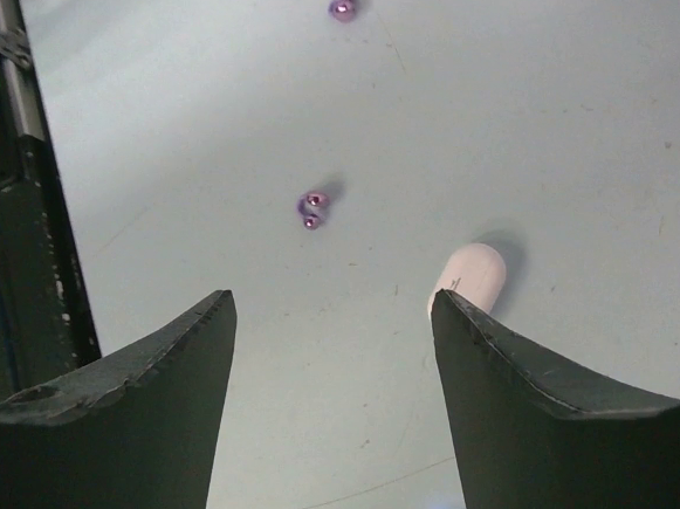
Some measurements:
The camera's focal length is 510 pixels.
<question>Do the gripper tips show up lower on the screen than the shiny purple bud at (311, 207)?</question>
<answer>Yes.</answer>
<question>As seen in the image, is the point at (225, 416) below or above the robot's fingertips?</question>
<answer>Below.</answer>
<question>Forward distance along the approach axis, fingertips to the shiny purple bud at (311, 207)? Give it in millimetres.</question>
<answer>184 millimetres.</answer>
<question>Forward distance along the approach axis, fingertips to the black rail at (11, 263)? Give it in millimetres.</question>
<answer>179 millimetres.</answer>
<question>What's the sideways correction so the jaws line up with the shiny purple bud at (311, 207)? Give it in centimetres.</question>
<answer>Left by 1.8 centimetres.</answer>
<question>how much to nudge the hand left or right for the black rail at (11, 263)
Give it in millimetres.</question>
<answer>Left by 283 millimetres.</answer>
